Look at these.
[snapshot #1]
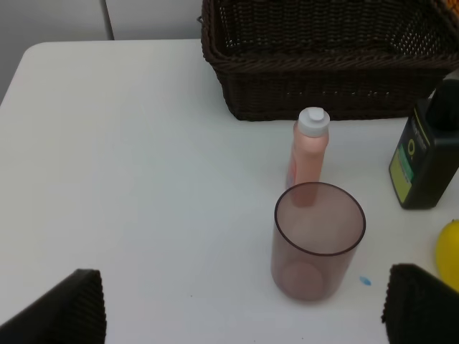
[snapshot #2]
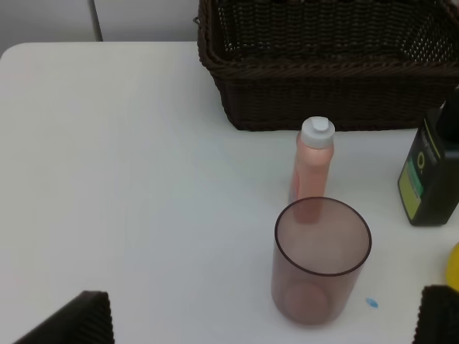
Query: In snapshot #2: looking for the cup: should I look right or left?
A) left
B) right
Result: B
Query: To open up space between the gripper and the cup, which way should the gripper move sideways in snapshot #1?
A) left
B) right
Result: A
